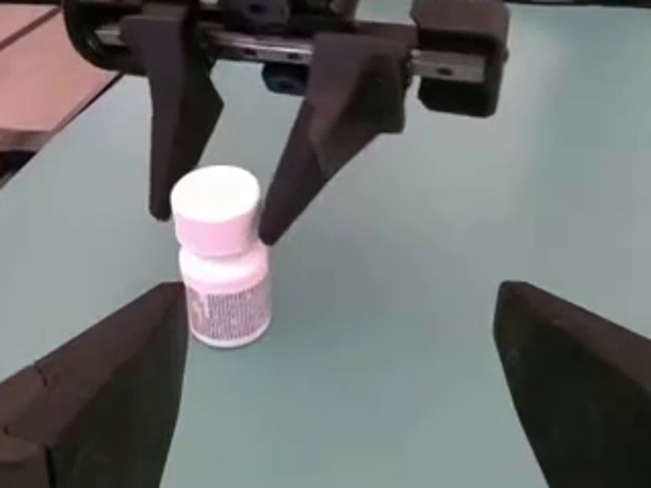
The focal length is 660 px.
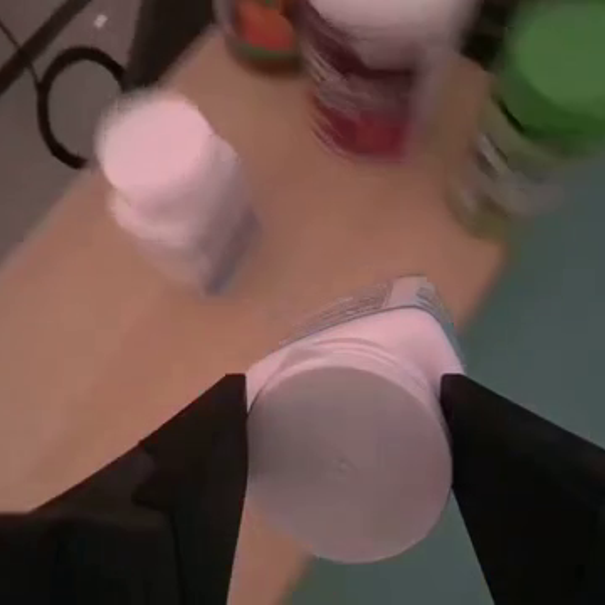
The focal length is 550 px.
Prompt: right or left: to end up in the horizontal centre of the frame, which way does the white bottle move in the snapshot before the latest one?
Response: right

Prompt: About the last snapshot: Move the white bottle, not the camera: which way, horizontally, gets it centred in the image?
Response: right

